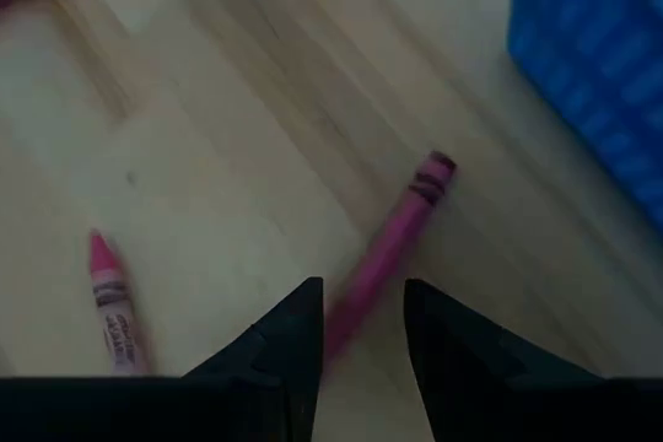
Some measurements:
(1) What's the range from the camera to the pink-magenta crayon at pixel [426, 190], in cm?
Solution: 11.3
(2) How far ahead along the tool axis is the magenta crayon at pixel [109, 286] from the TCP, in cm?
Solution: 0.9
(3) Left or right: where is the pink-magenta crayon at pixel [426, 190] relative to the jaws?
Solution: right
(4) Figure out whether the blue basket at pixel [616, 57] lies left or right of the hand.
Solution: right
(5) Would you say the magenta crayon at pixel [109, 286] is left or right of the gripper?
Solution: left
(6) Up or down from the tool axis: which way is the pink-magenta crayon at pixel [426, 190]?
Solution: up
